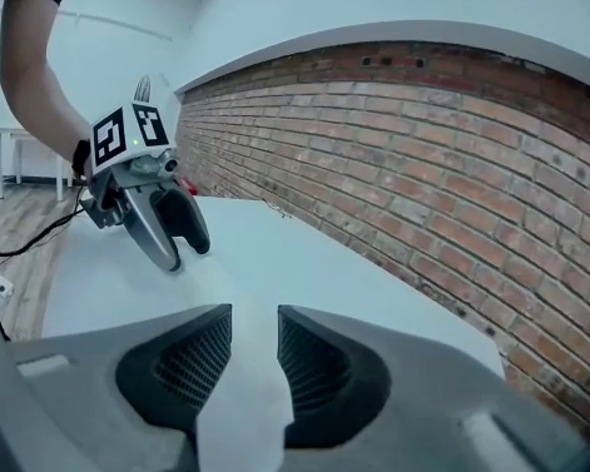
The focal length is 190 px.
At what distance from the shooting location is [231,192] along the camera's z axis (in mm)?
1105

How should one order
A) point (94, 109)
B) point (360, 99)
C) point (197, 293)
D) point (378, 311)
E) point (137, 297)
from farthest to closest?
1. point (94, 109)
2. point (360, 99)
3. point (378, 311)
4. point (197, 293)
5. point (137, 297)

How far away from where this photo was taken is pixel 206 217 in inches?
16.09

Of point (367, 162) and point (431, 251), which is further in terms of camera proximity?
point (367, 162)

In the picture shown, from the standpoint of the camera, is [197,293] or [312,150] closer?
[197,293]

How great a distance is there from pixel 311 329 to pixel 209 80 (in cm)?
191.4

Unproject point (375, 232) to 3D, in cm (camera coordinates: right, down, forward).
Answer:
(25.6, -0.9, 59.9)

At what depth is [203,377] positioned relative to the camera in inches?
3.19

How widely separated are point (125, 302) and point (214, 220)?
0.947 feet

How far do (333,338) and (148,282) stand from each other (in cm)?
21.9

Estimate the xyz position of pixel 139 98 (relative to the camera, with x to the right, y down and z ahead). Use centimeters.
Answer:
(-172.1, -157.4, 135.1)

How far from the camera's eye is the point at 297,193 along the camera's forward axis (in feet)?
2.56

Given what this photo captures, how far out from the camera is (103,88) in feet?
3.30

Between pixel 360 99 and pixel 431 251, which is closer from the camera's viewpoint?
pixel 431 251

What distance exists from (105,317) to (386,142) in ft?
2.42

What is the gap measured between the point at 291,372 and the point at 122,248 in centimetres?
27.1

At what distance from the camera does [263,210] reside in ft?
2.00

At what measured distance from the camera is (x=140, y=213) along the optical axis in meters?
0.14

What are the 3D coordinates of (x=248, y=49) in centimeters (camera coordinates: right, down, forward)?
(-20.0, -98.7, 70.2)

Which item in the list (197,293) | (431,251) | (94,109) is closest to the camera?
(197,293)

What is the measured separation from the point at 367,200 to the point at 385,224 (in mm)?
94

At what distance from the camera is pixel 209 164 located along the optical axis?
1288 millimetres

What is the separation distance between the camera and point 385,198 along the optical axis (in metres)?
0.57
